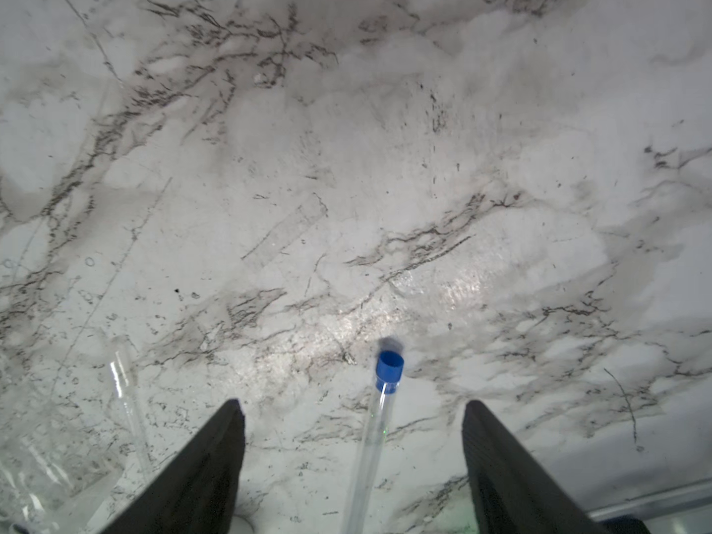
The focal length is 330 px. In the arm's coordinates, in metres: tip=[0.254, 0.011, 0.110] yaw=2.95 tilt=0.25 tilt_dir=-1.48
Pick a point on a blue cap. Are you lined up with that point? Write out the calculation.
Blue cap: at (390, 363)
Where the gripper would land: (363, 281)
Gap right in the picture ≈ 0.016 m
Gap up in the picture ≈ -0.043 m
Picture right, in the arm's axes = (cos(yaw), sin(yaw)) = (cos(2.95), sin(2.95)) = (-0.982, 0.190)
Picture up, in the arm's axes = (-sin(yaw), cos(yaw)) = (-0.190, -0.982)
Move = gap right × picture right + gap up × picture up = 0.016 × (-0.982, 0.190) + (-0.043) × (-0.190, -0.982) = (-0.008, 0.045) m
New position = tip + move = (0.254, 0.011) + (-0.008, 0.045) = (0.246, 0.056) m
Distance to move = √((-0.008)² + 0.045²) = 0.046 m
Lined up (within 0.02 m)? 0.046 ≥ 0.02, so no
